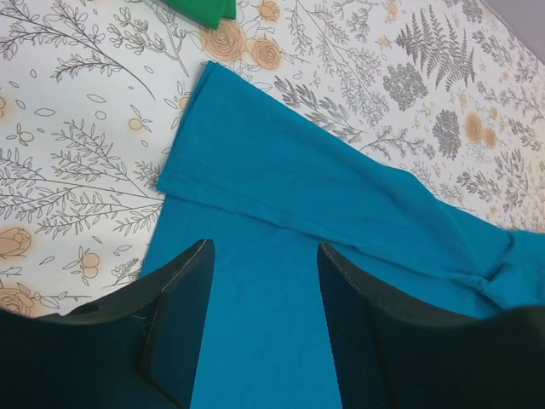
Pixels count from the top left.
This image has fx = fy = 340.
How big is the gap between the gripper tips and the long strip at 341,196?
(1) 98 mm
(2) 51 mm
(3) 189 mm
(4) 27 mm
3
